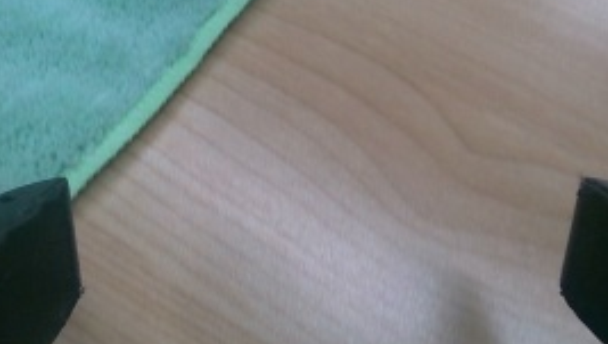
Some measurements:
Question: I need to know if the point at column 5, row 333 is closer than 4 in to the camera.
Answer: Yes

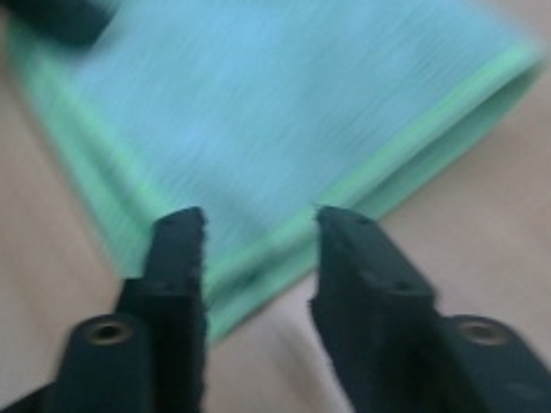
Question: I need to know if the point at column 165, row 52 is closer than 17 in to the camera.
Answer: Yes

